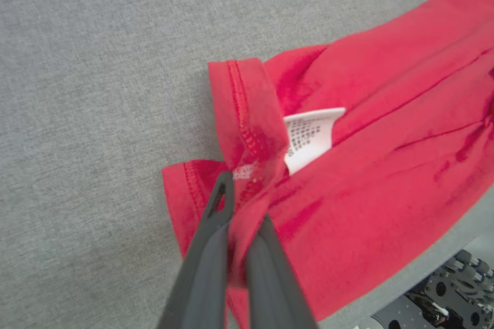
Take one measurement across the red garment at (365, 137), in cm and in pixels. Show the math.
Physical size ≈ 15.1 cm
Endpoints: (332, 43), (410, 261)
Apparent size = √((410 − 332)² + (261 − 43)²) = 232 px
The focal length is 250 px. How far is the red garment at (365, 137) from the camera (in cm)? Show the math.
Depth = focal length × physical size ÷ apparent size = 250 × 15.1 ÷ 232 = 16.3 cm
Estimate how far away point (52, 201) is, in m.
0.124
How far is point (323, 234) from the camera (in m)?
0.152
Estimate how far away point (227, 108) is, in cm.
12.4
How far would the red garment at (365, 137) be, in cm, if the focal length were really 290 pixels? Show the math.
Depth = focal length × physical size ÷ apparent size = 290 × 15.1 ÷ 232 = 18.9 cm
